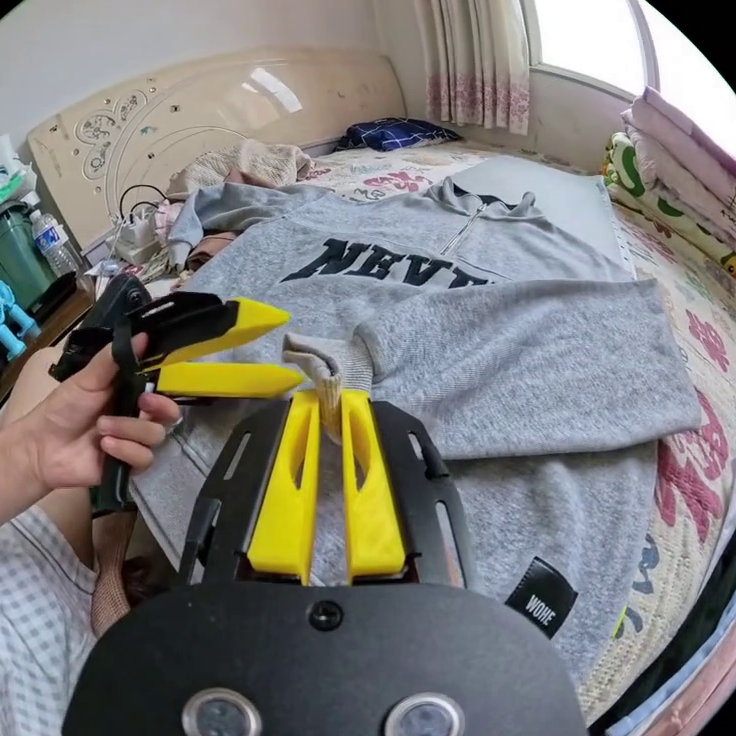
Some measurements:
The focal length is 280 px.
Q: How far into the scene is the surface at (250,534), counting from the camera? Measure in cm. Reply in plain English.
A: The distance between the lens and the surface at (250,534) is 5.7 cm.
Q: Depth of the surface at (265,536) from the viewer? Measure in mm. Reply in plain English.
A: The estimated depth of the surface at (265,536) from the camera is 58 mm.
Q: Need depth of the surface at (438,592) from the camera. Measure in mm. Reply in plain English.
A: In this image, the depth of the surface at (438,592) is roughly 44 mm.
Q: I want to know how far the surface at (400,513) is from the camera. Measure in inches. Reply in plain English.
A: The camera is separated from the surface at (400,513) by 2.7 in.
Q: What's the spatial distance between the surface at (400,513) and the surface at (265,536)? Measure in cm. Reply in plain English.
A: The direct distance between the surface at (400,513) and the surface at (265,536) works out to 3.5 cm.
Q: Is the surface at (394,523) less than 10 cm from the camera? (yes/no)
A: yes
